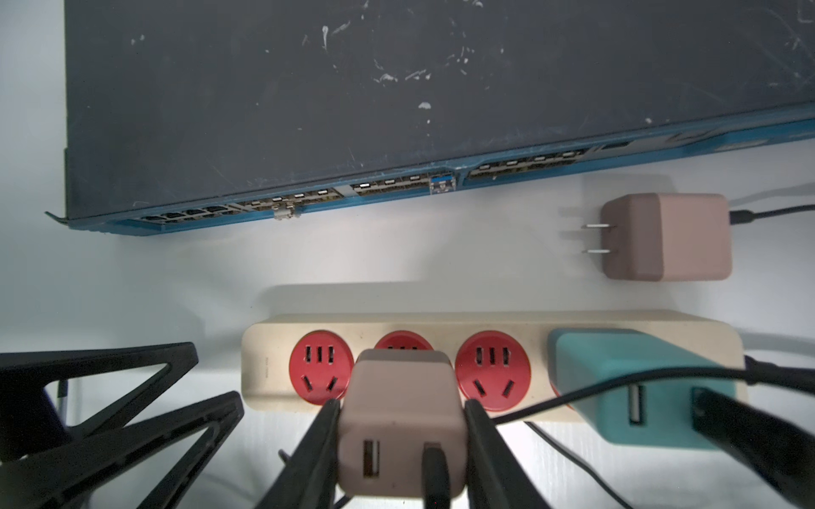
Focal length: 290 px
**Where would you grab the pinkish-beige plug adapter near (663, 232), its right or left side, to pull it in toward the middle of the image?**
left

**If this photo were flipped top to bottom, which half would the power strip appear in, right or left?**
right

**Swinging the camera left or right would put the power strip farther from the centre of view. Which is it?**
left

